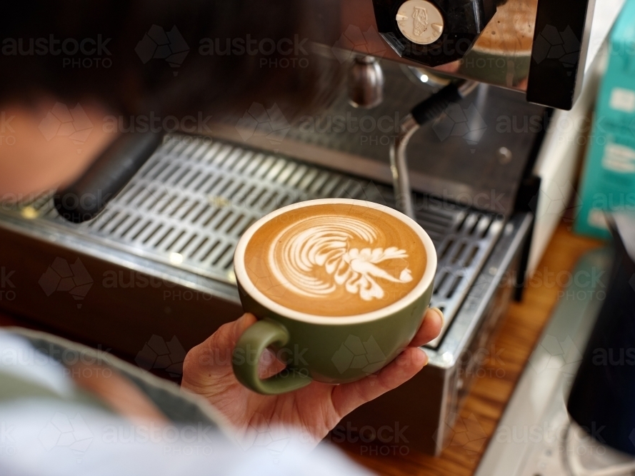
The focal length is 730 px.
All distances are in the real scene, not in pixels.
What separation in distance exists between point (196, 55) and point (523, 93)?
1.87 ft

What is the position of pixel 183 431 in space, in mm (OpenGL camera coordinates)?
(-46, -66, -251)

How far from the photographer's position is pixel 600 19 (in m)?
0.56

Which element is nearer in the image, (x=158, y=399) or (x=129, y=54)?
(x=158, y=399)

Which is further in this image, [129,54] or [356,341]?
[129,54]

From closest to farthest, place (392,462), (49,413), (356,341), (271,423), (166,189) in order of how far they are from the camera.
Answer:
(49,413)
(356,341)
(271,423)
(392,462)
(166,189)

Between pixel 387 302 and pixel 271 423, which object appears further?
pixel 271 423

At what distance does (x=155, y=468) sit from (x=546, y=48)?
0.42 metres

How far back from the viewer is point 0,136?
1.01 m

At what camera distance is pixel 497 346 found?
92cm

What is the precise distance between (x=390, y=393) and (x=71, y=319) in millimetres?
372

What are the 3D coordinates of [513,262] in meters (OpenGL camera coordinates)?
(0.24, -0.03, -0.91)

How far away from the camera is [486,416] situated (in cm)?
84

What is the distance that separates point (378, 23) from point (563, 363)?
520 mm

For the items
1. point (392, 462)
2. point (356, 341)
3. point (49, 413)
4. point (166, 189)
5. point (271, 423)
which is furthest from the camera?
point (166, 189)

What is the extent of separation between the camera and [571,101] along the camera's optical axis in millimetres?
536

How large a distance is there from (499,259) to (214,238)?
1.07ft

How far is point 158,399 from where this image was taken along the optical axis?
0.27 meters

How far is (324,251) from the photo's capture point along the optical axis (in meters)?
0.48

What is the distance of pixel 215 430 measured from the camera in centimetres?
25

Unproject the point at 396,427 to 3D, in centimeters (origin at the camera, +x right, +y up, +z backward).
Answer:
(8, -20, -77)

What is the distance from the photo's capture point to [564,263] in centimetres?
108

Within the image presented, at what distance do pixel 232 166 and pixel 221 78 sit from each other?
0.46 feet
